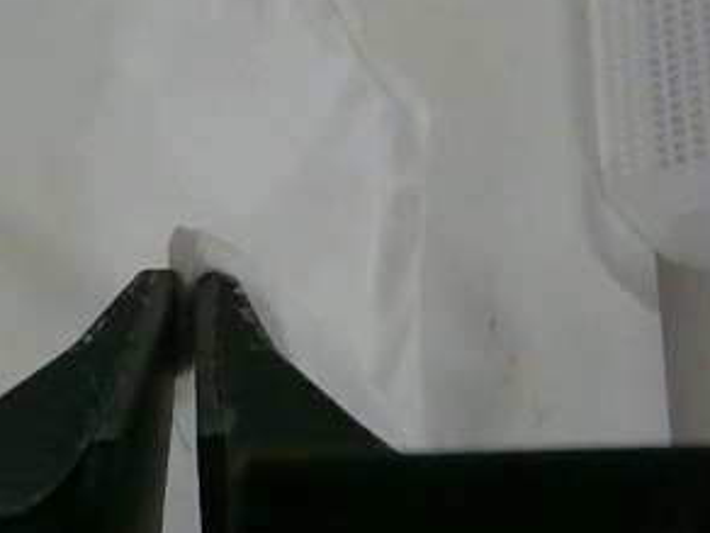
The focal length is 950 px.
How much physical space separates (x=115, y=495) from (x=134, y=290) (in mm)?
47

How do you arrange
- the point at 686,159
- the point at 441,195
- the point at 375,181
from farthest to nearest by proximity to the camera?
the point at 686,159 → the point at 441,195 → the point at 375,181

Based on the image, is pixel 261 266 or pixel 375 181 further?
pixel 375 181

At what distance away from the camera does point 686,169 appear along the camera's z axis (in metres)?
0.712

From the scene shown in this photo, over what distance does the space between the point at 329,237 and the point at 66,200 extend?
148mm

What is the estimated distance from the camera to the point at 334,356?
38.6 centimetres

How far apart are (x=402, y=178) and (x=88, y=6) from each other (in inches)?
8.28

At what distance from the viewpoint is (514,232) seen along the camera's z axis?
23.11 inches

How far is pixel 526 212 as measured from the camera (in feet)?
1.997

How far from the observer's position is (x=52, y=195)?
0.262 metres

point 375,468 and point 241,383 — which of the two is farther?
point 241,383

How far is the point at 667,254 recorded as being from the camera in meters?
0.872

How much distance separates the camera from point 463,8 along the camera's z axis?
0.557 meters

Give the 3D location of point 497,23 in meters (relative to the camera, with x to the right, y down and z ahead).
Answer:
(0.088, -0.153, 0.605)

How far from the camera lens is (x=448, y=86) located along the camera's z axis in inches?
20.68

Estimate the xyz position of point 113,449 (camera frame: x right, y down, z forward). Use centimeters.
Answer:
(-2.2, 1.7, 8.7)

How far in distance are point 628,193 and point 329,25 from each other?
401mm

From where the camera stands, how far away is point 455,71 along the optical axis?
53.5 cm

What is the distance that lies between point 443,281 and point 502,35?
0.199 m

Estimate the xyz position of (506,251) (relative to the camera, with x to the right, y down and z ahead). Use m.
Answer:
(0.086, -0.009, 0.571)

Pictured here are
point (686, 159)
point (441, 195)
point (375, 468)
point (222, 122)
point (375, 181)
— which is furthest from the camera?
point (686, 159)

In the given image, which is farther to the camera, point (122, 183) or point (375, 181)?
point (375, 181)

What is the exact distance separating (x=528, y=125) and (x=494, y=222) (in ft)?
0.342
